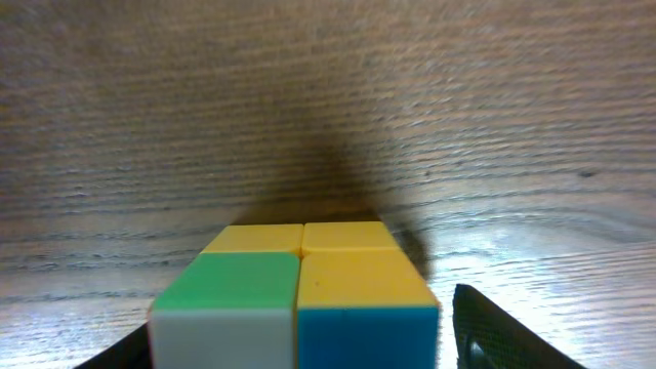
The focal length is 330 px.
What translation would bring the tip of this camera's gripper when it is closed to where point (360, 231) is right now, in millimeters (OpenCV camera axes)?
(10, -21, 0)

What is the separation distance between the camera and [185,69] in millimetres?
98

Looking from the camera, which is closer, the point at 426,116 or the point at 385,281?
the point at 385,281

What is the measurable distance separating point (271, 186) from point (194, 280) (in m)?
0.04

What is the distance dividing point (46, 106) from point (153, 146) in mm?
33

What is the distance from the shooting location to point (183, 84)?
9.8 cm

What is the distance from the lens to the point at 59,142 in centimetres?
10.1

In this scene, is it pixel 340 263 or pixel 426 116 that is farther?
pixel 426 116

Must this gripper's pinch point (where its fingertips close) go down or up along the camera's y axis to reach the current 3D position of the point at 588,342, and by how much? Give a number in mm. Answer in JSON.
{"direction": "down", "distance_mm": 20}

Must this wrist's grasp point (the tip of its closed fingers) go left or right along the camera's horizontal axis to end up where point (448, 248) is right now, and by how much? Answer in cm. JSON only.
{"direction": "right", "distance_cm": 4.0}

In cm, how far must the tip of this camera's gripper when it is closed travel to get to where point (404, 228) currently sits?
3.5

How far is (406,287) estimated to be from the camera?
0.06m

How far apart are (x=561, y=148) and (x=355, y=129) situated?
6.4 centimetres

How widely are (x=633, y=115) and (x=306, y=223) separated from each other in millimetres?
106

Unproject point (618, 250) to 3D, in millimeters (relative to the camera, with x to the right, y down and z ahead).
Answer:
(96, 22, 108)

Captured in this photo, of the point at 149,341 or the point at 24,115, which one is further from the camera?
the point at 24,115

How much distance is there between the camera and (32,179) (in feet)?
0.34

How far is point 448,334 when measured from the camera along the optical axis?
0.368 ft

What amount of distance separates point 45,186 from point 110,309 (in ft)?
0.15

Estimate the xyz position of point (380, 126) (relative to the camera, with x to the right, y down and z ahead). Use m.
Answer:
(0.017, -0.017, 0.101)

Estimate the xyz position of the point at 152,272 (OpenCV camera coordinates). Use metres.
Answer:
(-0.056, 0.029, 0.108)

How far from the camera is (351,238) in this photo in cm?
8.9

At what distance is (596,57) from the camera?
0.10 metres

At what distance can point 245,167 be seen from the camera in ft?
0.34
